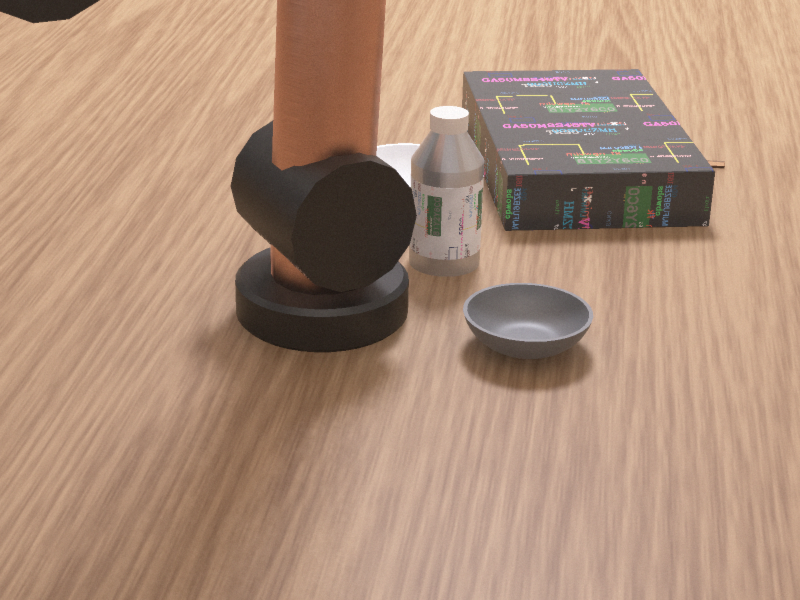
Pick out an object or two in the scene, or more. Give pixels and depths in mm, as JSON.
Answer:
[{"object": "box", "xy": [584, 151], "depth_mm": 1365}]

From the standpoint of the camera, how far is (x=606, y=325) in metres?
1.183

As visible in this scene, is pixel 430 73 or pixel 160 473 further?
pixel 430 73

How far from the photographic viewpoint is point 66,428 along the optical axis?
1.034 metres

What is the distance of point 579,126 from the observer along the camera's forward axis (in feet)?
4.665

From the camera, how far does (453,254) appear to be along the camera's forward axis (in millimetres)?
1245

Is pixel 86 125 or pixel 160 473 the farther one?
pixel 86 125

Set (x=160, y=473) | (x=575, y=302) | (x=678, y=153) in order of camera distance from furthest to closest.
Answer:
(x=678, y=153) > (x=575, y=302) > (x=160, y=473)

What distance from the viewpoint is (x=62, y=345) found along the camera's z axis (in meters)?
1.137

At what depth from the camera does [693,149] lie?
1.375 metres

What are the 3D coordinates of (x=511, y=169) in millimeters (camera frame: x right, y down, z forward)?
(94, -110, 1324)

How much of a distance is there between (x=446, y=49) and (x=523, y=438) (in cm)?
84.9

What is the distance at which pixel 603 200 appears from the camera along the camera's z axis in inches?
52.46

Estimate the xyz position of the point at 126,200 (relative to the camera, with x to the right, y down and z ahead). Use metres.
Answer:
(-0.241, -0.088, 1.380)

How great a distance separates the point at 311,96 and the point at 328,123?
22mm

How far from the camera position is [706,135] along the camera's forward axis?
5.107 ft

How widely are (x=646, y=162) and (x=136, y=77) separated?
61.1 centimetres

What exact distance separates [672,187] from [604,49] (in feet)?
1.673
